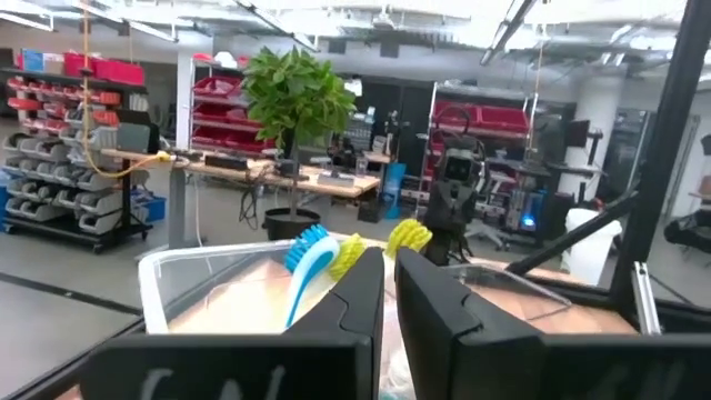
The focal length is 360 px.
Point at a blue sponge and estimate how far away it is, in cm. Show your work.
Position in the image: (314, 232)
Edge pixels: (284, 266), (322, 226)
Size in pixels = sqrt((322 - 284)**2 + (266 - 226)**2) = 55 px
Actual size ~ 6.3 cm
Distance from the camera = focal length * actual size / size in pixels = 360 * 6.3 / 55 = 41.2 cm
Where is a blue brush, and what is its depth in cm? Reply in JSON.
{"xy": [312, 255], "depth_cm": 40.0}
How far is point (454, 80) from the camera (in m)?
4.805
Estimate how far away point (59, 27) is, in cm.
475.3
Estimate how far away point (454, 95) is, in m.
4.691
